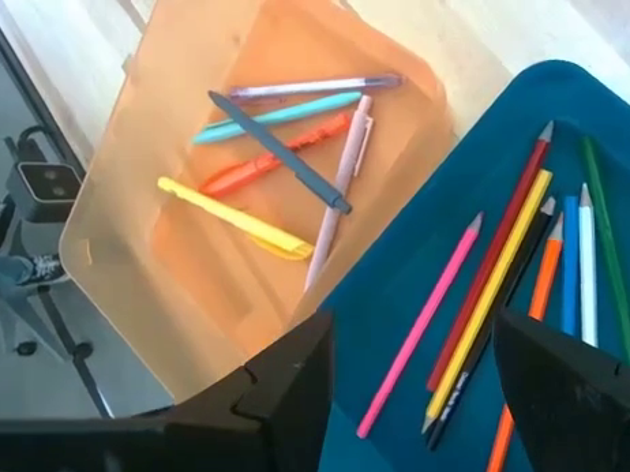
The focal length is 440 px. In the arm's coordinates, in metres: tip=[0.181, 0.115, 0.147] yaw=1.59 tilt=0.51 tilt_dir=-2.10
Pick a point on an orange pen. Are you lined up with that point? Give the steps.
Orange pen: pixel (239, 175)
Going straight down, the gripper lands at: (507, 255)
Gap right in the picture ≈ -0.190 m
Gap up in the picture ≈ 0.050 m
Picture right, in the arm's axes = (cos(yaw), sin(yaw)) = (cos(1.59), sin(1.59)) = (-0.019, 1.000)
Picture up, in the arm's axes = (-sin(yaw), cos(yaw)) = (-1.000, -0.019)
Move = gap right * picture right + gap up * picture up = -0.190 * (-0.019, 1.000) + 0.050 * (-1.000, -0.019) = (-0.046, -0.191) m
New position = tip + move = (0.181, 0.115) + (-0.046, -0.191) = (0.135, -0.076) m
Length of the move = sqrt((-0.046)^2 + (-0.191)^2) = 0.196 m
Lined up (within 0.02 m)? 0.196 >= 0.02, so no
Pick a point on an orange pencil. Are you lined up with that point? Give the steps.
Orange pencil: pixel (554, 240)
Going straight down, the gripper lands at: (507, 255)
Gap right in the picture ≈ 0.024 m
Gap up in the picture ≈ 0.010 m
Picture right, in the arm's axes = (cos(yaw), sin(yaw)) = (cos(1.59), sin(1.59)) = (-0.019, 1.000)
Picture up, in the arm's axes = (-sin(yaw), cos(yaw)) = (-1.000, -0.019)
Move = gap right * picture right + gap up * picture up = 0.024 * (-0.019, 1.000) + 0.010 * (-1.000, -0.019) = (-0.010, 0.024) m
New position = tip + move = (0.181, 0.115) + (-0.010, 0.024) = (0.171, 0.139) m
Length of the move = sqrt((-0.010)^2 + 0.024^2) = 0.026 m
Lined up (within 0.02 m)? 0.026 >= 0.02, so no
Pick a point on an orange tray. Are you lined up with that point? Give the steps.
Orange tray: pixel (197, 293)
Going straight down, the gripper lands at: (507, 255)
Gap right in the picture ≈ -0.243 m
Gap up in the picture ≈ -0.044 m
Picture right, in the arm's axes = (cos(yaw), sin(yaw)) = (cos(1.59), sin(1.59)) = (-0.019, 1.000)
Picture up, in the arm's axes = (-sin(yaw), cos(yaw)) = (-1.000, -0.019)
Move = gap right * picture right + gap up * picture up = -0.243 * (-0.019, 1.000) + (-0.044) * (-1.000, -0.019) = (0.049, -0.242) m
New position = tip + move = (0.181, 0.115) + (0.049, -0.242) = (0.230, -0.127) m
Length of the move = sqrt(0.049^2 + (-0.242)^2) = 0.247 m
Lined up (within 0.02 m)? 0.247 >= 0.02, so no
